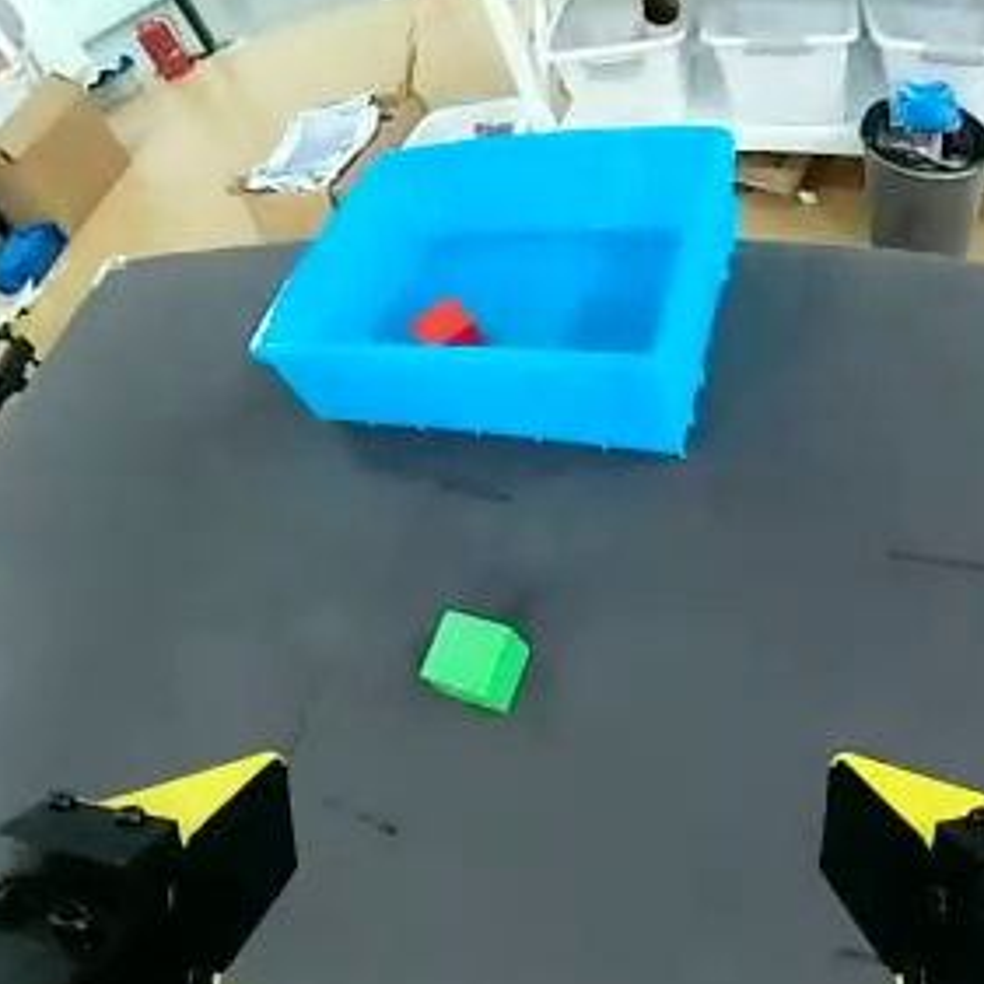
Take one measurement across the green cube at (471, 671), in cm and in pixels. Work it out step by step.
Real size ≈ 3.6 cm
Endpoints: (461, 703), (489, 617)
Size in the image = √((489 - 461)² + (703 - 617)²) = 90 px
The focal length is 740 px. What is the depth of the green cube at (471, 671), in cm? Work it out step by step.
Depth = focal length · real size / size in the image = 740 · 3.6 / 90 = 29.6 cm
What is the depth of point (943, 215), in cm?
112.2
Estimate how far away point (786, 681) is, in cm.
27.5
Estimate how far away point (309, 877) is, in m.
0.282
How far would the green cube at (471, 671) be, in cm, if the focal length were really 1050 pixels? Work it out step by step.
Depth = focal length · real size / size in the image = 1050 · 3.6 / 90 = 42.0 cm
